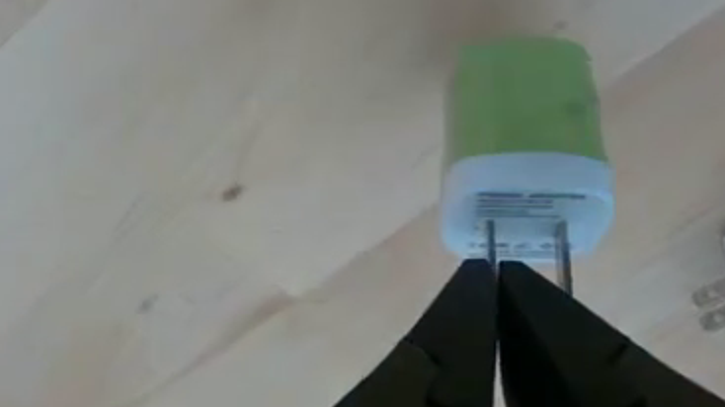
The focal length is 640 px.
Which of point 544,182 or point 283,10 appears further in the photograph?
point 283,10

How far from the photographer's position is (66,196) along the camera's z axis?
6.58 inches

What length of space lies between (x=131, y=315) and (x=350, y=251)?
0.227 feet

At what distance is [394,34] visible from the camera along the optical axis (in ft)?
0.459

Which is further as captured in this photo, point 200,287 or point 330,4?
point 200,287

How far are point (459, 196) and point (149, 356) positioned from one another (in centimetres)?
14.3

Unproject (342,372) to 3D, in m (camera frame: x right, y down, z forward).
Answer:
(-0.006, 0.059, 0.229)

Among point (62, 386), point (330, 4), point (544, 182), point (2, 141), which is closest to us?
point (544, 182)

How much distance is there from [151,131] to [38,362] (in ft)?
0.334

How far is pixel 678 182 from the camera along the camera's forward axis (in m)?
0.176

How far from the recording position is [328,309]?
0.204 meters

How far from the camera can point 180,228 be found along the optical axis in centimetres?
17.7

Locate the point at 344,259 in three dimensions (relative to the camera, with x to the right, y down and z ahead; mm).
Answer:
(-5, 16, 189)

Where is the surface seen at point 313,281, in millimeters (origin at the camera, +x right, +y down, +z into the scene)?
(-14, 23, 195)

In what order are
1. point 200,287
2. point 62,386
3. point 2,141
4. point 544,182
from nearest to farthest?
point 544,182, point 2,141, point 200,287, point 62,386

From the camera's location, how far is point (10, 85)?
0.145 m

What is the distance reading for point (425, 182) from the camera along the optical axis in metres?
0.170

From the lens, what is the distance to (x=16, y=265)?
0.183 metres

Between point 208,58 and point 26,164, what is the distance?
5.4cm

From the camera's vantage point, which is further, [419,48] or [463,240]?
[419,48]

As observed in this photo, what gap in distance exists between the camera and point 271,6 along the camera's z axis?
13.5 cm

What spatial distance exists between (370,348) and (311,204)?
0.228 ft
